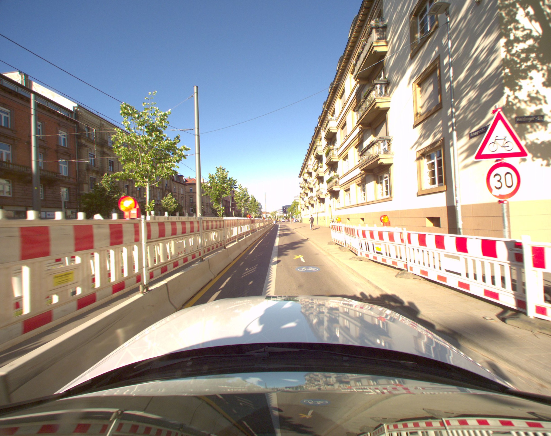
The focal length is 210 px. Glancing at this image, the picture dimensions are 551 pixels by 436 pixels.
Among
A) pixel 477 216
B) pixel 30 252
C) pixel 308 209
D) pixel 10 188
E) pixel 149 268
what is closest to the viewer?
pixel 30 252

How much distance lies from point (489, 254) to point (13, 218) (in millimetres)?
37261

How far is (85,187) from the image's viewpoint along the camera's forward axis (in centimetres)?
3028

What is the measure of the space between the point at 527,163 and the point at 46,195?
41.3 m

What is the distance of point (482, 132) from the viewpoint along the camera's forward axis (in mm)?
3228

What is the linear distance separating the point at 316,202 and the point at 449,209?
96.6 ft

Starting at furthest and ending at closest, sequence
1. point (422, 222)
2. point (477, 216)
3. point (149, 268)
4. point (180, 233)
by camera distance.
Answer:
point (422, 222)
point (477, 216)
point (180, 233)
point (149, 268)

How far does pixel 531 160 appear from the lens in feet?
19.1

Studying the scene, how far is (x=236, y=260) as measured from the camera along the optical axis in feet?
25.0

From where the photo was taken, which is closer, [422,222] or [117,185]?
[422,222]

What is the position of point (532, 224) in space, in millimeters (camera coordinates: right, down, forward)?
(7112, 225, 5783)

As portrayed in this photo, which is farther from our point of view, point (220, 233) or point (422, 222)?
point (422, 222)

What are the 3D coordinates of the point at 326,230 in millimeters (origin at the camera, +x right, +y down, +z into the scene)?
(4554, 1355, 20090)

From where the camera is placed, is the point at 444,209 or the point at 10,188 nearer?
the point at 444,209

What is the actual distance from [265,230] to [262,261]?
1767 cm

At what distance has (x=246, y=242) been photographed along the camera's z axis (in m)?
11.4

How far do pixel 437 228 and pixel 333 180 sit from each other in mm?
17147

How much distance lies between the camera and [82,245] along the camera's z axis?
6.78 feet

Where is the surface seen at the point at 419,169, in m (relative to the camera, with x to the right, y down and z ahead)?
(6.45, -2.13, 9.48)

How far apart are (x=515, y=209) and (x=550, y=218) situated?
1.01 m

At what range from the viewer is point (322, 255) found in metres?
8.19

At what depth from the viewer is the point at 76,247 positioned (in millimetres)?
2045

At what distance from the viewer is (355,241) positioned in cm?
698
